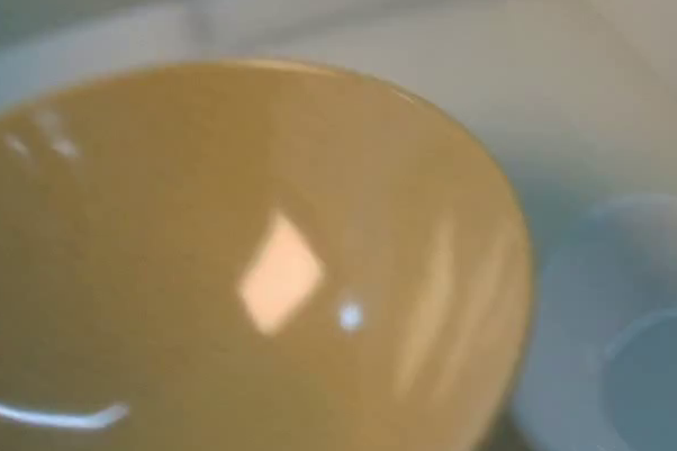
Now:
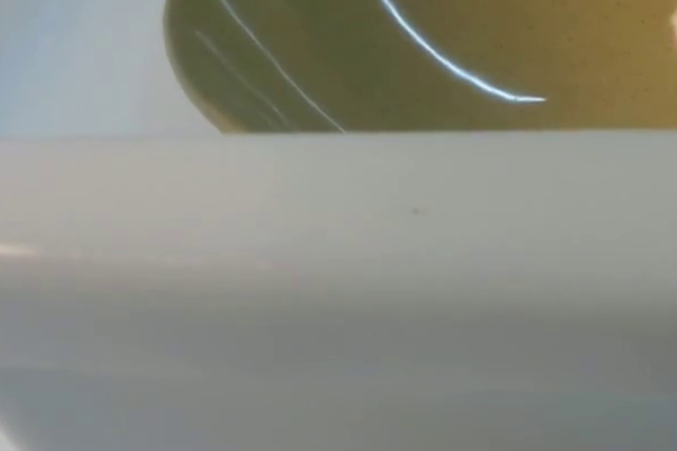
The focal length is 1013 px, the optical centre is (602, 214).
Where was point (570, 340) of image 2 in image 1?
out of view
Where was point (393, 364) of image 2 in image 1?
out of view
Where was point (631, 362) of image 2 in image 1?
out of view
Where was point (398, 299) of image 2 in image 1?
out of view
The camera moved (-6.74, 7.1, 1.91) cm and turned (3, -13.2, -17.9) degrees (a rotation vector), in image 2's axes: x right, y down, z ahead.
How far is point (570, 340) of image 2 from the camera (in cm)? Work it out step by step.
Same point in image 1: out of view, so can't triangulate
Estimated depth ≈ 10.3 cm
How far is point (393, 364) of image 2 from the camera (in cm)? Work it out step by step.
Same point in image 1: out of view, so can't triangulate
Estimated depth ≈ 10.7 cm
